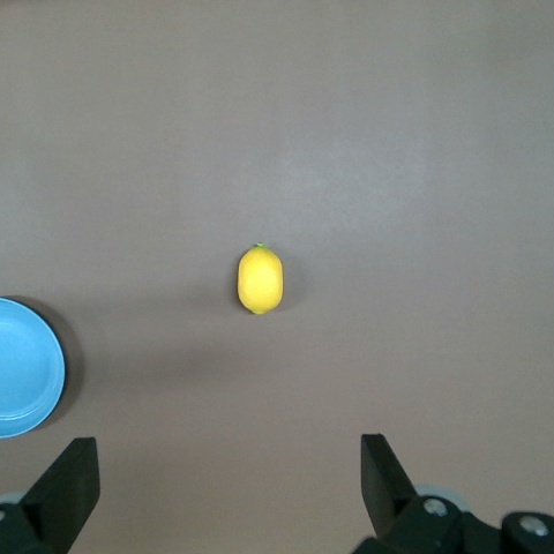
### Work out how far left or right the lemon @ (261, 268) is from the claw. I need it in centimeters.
Right: 1.6 cm.

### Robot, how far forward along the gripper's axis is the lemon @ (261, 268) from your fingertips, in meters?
0.388 m.

